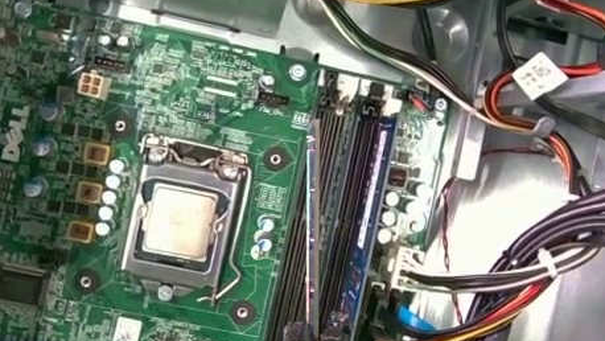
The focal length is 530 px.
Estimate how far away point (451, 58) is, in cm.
27.3
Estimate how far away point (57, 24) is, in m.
0.24
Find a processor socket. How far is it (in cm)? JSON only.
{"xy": [186, 216], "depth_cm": 24.5}
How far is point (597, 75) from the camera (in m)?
0.17
